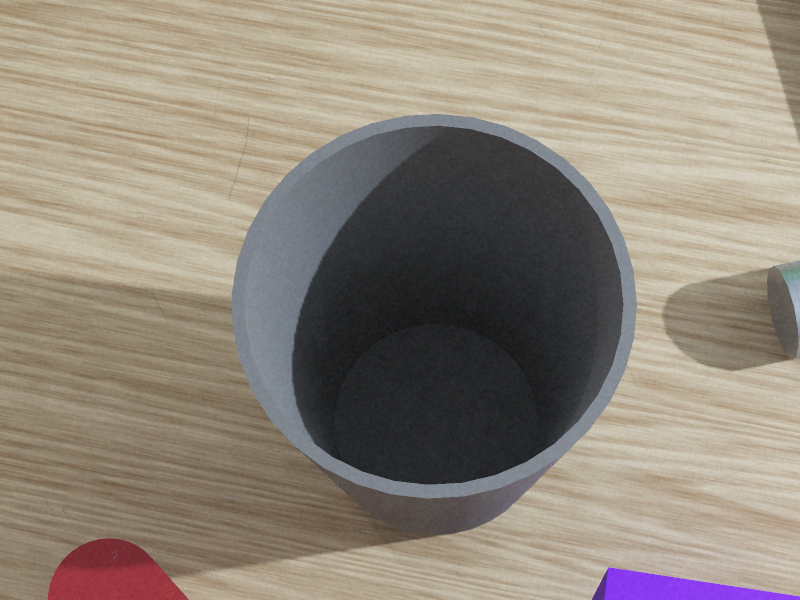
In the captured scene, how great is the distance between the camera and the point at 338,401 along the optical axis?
0.493m

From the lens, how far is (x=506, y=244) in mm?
444

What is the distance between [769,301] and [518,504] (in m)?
0.093

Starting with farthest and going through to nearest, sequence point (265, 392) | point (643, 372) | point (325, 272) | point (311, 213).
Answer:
point (643, 372) → point (325, 272) → point (311, 213) → point (265, 392)

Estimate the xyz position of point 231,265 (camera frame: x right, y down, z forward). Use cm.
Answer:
(-4.9, -1.0, 51.1)

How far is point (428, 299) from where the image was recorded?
0.484 metres

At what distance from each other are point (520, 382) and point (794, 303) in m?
0.079

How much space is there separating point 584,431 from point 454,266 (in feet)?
0.322

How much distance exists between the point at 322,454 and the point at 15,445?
149 mm

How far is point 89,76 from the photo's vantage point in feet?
1.743

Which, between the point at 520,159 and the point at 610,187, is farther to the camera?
the point at 610,187

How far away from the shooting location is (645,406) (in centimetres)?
49.4

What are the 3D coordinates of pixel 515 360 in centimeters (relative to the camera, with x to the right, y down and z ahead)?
(3.3, 1.7, 49.5)

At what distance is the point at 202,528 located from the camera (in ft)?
1.595

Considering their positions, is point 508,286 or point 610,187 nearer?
point 508,286

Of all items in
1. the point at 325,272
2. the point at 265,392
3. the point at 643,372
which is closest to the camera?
the point at 265,392

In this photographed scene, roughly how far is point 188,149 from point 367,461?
0.364 feet

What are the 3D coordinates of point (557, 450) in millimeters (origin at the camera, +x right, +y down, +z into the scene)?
(34, 32, 377)

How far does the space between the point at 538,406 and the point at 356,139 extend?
0.119 metres

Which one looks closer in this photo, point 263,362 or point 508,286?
point 263,362

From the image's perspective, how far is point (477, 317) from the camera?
19.26 inches

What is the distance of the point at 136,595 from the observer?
419 mm

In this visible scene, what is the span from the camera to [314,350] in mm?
459
